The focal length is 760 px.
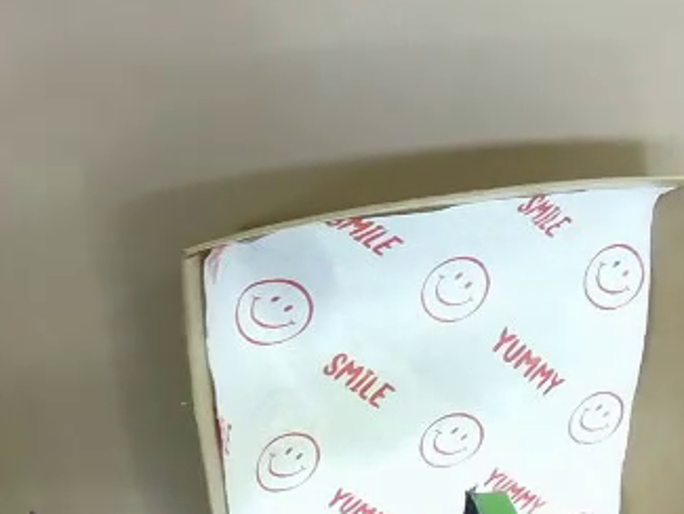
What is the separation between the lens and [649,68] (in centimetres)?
18.4

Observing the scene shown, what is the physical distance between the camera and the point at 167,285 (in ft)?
0.57

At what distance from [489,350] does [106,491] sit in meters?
0.11

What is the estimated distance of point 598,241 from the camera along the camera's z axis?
18.4cm

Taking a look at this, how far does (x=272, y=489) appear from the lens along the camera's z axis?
194mm

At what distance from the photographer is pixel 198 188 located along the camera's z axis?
0.17m

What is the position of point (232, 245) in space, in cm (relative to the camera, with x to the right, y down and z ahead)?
(-2.4, -0.3, 16.8)

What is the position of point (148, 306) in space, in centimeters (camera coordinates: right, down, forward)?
(-4.5, 1.1, 17.4)

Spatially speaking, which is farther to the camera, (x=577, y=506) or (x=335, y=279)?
(x=577, y=506)

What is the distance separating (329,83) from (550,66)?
55mm

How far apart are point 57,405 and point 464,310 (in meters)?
0.10

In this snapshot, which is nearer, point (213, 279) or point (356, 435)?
point (213, 279)

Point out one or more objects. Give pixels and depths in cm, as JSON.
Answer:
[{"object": "empty box", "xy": [451, 437], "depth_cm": 19.8}]

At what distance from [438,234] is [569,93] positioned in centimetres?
5.0

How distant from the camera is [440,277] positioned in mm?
180

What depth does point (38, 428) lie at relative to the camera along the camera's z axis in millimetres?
177

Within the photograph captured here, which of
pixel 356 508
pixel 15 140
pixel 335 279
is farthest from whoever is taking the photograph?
pixel 356 508

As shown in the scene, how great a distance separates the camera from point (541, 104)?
0.592 ft
